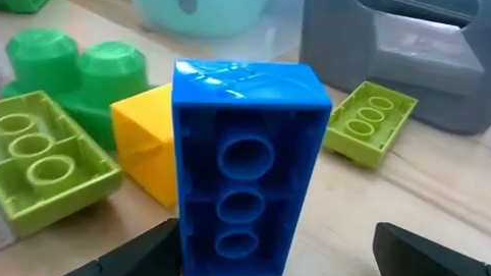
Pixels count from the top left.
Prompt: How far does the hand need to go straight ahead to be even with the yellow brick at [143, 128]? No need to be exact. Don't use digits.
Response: Fifteen millimetres.

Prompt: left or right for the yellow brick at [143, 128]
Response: Left.

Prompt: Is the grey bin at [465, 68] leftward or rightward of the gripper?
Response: Right.

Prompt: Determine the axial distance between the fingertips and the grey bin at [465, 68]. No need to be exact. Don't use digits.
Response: Seventy-eight millimetres.

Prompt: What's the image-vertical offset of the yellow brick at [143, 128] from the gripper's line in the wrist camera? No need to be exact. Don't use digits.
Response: Up: thirty-two millimetres.

